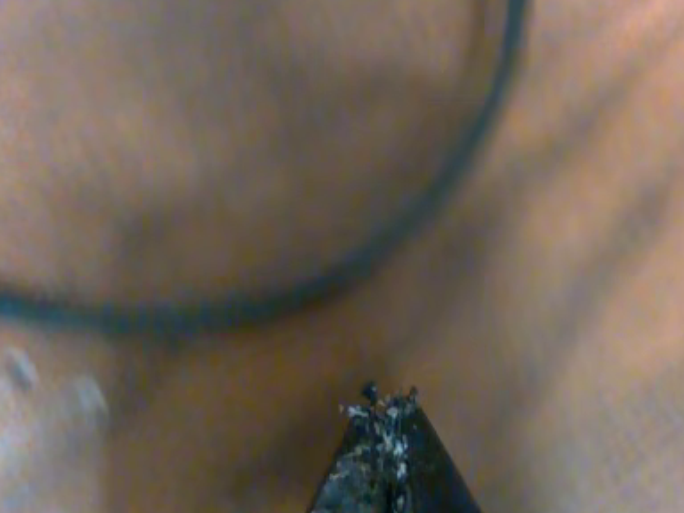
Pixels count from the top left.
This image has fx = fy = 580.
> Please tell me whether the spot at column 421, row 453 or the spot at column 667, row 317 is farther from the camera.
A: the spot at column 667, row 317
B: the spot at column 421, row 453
A
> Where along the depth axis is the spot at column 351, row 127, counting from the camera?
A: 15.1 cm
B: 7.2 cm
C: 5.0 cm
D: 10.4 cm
D
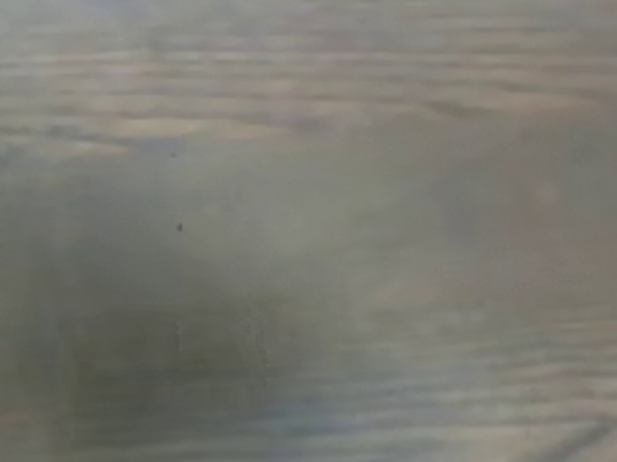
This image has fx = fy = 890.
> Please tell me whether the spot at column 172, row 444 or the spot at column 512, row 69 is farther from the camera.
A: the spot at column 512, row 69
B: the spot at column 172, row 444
A
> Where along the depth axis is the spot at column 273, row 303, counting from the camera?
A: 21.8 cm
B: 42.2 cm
B
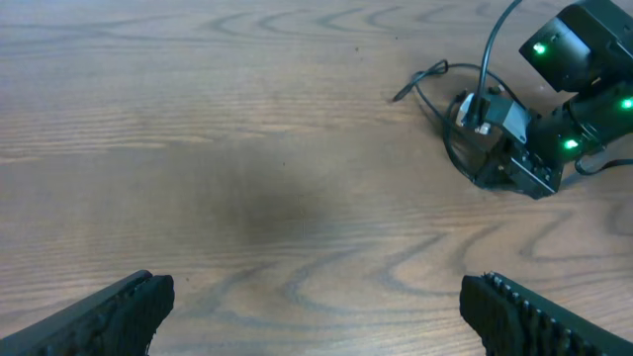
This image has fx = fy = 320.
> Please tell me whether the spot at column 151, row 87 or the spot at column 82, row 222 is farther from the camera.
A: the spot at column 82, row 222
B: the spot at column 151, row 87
B
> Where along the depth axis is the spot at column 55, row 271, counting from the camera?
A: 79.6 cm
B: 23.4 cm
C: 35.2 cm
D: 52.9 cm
C
